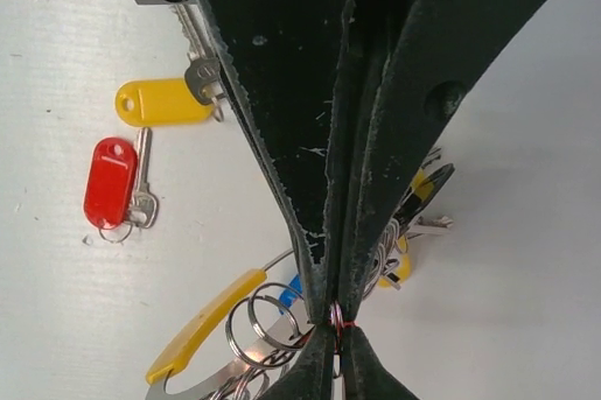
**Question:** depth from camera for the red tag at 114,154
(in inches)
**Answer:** From where the picture was taken, the red tag at 114,154 is about 10.2 in away.

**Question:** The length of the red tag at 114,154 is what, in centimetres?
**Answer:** At its longest, the red tag at 114,154 measures roughly 4.9 cm.

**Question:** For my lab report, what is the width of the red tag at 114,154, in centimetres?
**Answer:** The span of the red tag at 114,154 from edge to edge is 2.3 cm.

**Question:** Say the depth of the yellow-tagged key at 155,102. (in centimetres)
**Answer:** From the viewpoint of this photo, the yellow-tagged key at 155,102 is 25.0 cm away.

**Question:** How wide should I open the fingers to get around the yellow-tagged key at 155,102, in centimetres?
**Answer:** Width-wise, the yellow-tagged key at 155,102 comes in at 2.1 cm.

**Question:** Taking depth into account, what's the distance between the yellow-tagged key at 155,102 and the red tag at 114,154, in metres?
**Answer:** Between the yellow-tagged key at 155,102 and the red tag at 114,154, the distance is 0.035 m.

